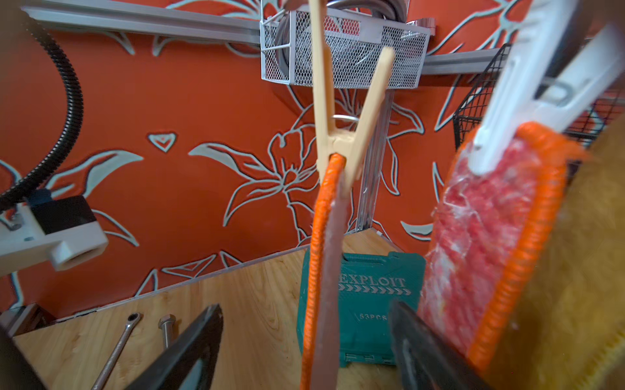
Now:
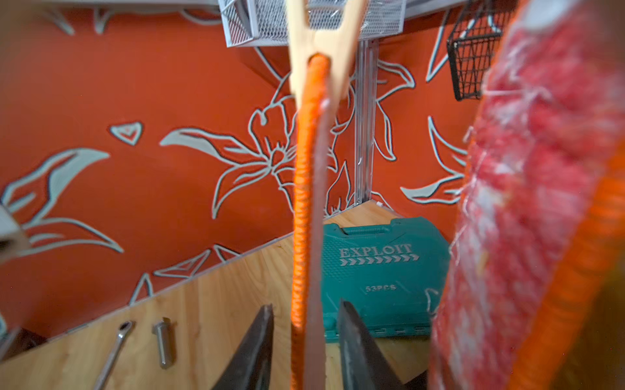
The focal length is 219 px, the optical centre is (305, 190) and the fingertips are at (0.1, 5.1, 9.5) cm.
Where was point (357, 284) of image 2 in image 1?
[352, 310]
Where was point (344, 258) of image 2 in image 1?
[342, 283]
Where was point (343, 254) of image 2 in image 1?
[342, 279]
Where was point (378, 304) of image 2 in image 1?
[369, 332]
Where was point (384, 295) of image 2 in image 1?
[376, 324]
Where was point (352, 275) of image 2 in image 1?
[347, 301]
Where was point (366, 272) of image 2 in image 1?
[361, 300]
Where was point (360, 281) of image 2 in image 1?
[355, 308]
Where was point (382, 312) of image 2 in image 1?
[372, 340]
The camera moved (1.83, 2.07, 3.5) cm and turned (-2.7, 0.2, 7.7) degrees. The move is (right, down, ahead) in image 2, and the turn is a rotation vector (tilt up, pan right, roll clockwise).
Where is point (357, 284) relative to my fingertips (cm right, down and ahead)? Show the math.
Same point in image 1: (352, 310)
Lens distortion: small
Corrected for the turn = (352, 310) rotated by (2.7, -0.2, -7.7) degrees = (365, 290)
Disparity in x = 365 - 357 = 8 px, too small to triangulate
Estimated depth ≈ 30.2 cm
Right of the camera ≈ 7.1 cm
Down from the camera ≈ 12.1 cm
Offset = (right, down, depth) - fingertips = (7.1, 12.1, 30.2) - (0.1, 5.1, 9.5) = (7.0, 7.0, 20.7) cm
Is that point where the fingertips would close? no
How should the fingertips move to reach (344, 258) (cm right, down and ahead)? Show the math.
Same point in image 1: (342, 283)
Lens distortion: small
Corrected for the turn = (342, 283) rotated by (2.7, -0.2, -7.7) degrees = (352, 265)
Disparity in x = 352 - 344 = 8 px, too small to triangulate
Estimated depth ≈ 34.6 cm
Right of the camera ≈ 6.1 cm
Down from the camera ≈ 10.1 cm
Offset = (right, down, depth) - fingertips = (6.1, 10.1, 34.6) - (0.1, 5.1, 9.5) = (6.0, 5.0, 25.1) cm
Is that point where the fingertips would close? no
